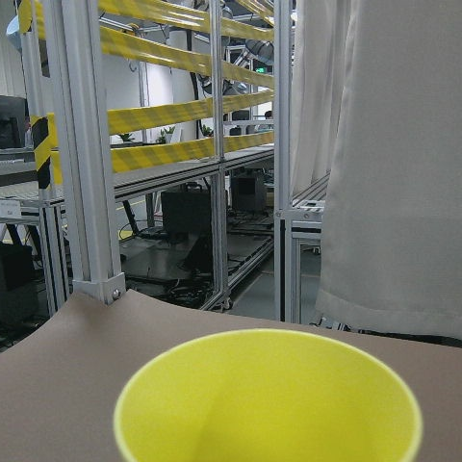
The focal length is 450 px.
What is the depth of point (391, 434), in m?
0.132
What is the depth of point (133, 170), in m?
1.596
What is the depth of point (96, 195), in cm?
35.9
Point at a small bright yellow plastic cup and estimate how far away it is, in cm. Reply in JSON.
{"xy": [256, 395], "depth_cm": 16.1}
